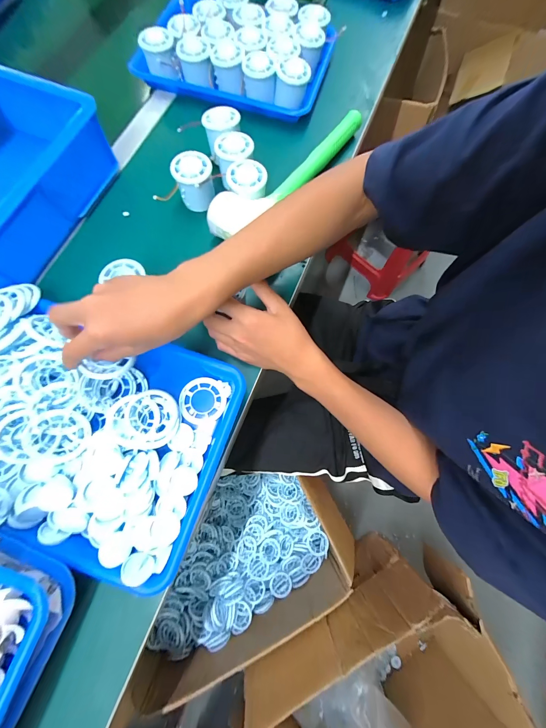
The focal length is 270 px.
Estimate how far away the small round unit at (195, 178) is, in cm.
40.9
